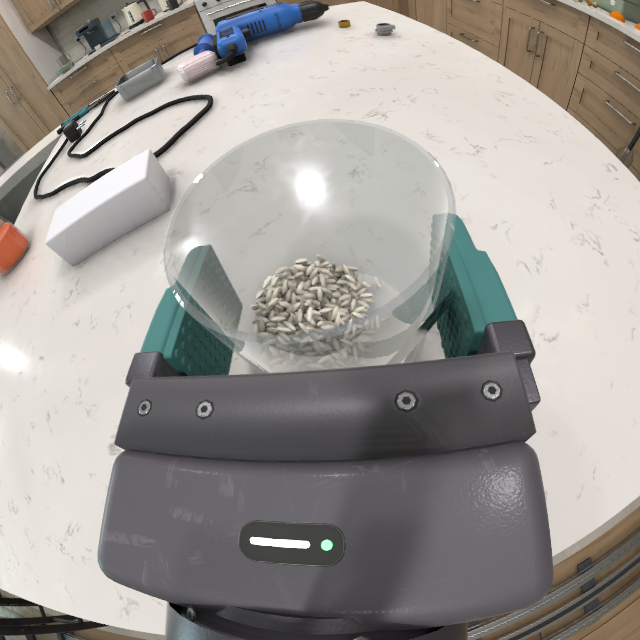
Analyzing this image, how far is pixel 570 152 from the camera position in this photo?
0.675 ft

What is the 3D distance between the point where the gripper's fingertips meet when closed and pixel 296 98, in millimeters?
275

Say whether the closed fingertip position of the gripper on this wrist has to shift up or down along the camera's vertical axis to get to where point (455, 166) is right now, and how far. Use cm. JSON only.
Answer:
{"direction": "up", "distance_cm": 9.3}

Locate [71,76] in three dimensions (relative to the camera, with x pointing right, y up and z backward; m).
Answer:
(-1.909, 1.871, -1.518)

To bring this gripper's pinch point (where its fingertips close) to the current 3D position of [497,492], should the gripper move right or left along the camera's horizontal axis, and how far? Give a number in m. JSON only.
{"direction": "right", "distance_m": 0.029}

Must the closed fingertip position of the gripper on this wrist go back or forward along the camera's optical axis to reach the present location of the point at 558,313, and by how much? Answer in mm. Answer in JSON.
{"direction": "forward", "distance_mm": 26}

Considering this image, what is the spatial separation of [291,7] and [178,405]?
0.66 metres

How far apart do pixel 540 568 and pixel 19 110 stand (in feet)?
11.11

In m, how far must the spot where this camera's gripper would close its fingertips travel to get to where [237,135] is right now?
0.24

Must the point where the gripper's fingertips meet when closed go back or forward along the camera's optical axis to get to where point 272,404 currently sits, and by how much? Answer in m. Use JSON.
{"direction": "back", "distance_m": 0.063}

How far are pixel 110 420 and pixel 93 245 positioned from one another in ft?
0.54

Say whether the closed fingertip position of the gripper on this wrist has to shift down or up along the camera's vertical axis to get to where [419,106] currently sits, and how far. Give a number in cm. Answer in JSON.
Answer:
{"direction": "up", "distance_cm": 18.0}

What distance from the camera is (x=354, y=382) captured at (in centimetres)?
6.6

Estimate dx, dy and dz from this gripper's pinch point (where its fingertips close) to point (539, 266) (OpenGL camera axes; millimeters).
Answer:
(132, 10, -40)

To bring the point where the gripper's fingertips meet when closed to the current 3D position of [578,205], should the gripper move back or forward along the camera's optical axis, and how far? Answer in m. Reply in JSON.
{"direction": "forward", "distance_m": 0.053}

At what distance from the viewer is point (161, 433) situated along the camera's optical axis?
0.217 feet

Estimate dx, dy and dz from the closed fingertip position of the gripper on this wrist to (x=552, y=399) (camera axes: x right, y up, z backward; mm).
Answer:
(118, -63, -8)

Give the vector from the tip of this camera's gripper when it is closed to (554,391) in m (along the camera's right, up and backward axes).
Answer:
(0.120, -0.060, -0.009)

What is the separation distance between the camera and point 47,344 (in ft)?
0.72

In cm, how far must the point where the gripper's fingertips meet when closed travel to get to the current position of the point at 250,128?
24.0
